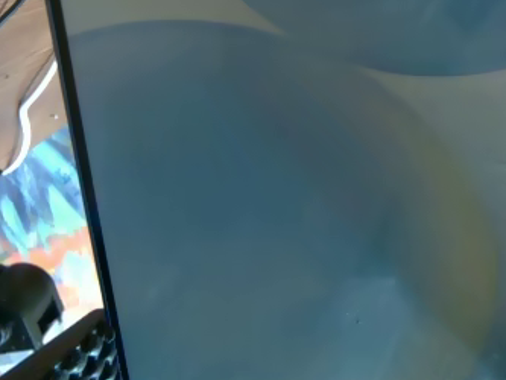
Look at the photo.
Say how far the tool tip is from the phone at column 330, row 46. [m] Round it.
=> 0.06 m, roughly.
